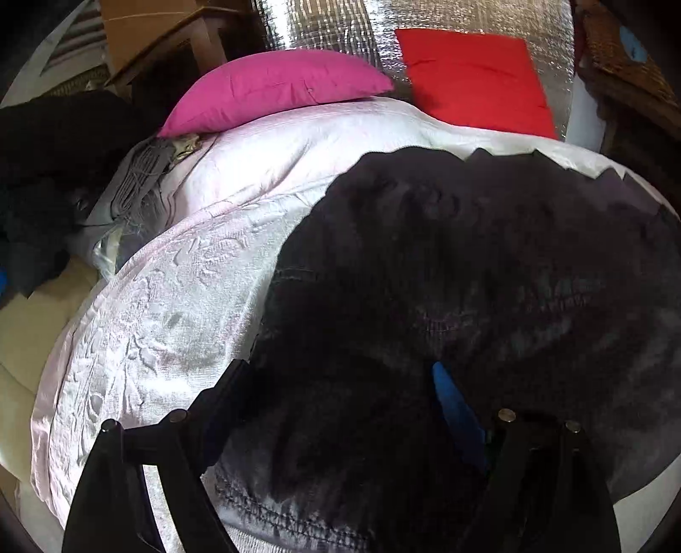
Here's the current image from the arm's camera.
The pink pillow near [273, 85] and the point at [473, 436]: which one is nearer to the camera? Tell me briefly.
The closer one is the point at [473, 436].
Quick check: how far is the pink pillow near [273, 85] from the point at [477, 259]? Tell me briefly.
~15.2 inches
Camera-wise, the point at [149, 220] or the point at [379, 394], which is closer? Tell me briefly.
The point at [379, 394] is closest.
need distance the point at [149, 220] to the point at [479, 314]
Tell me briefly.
Close to 19.5 inches.
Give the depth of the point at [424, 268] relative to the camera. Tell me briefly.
Roughly 5.5 inches from the viewpoint.
